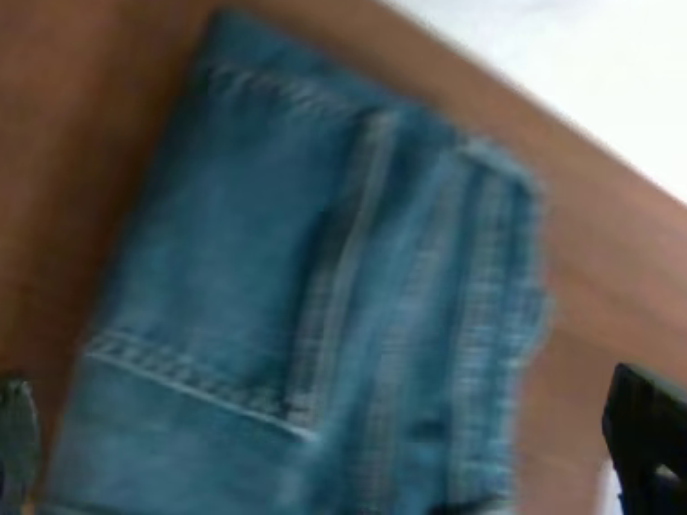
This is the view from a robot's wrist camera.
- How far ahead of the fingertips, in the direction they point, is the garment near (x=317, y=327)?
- roughly 12.6 centimetres
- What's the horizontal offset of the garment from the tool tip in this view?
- left 0.2 centimetres
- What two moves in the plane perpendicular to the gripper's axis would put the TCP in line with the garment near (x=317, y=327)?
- left 0.2 centimetres and down 8.8 centimetres
